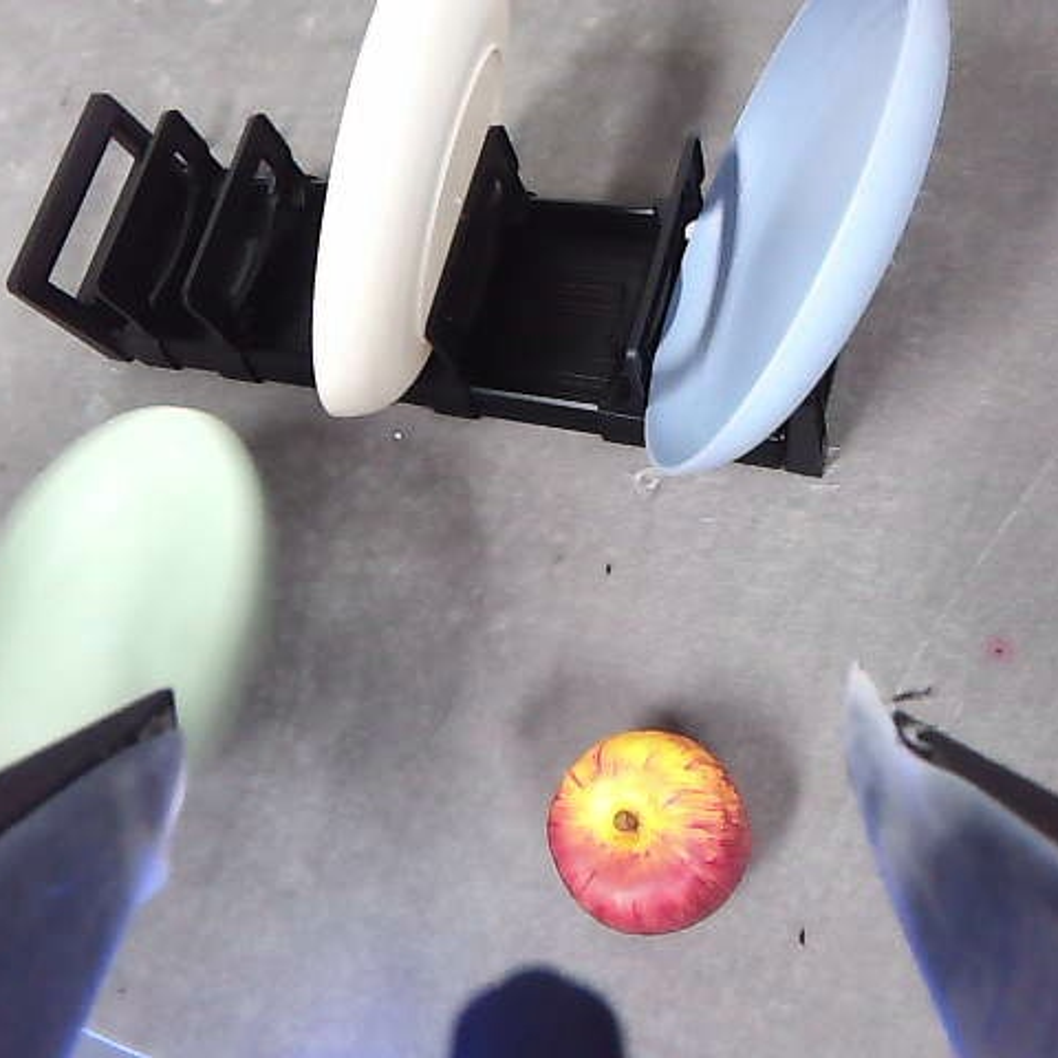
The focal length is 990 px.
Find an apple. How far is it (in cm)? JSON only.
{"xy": [649, 825], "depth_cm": 34.6}
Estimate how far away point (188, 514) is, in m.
0.447
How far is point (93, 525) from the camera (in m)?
0.461
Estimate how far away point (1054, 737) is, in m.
0.371
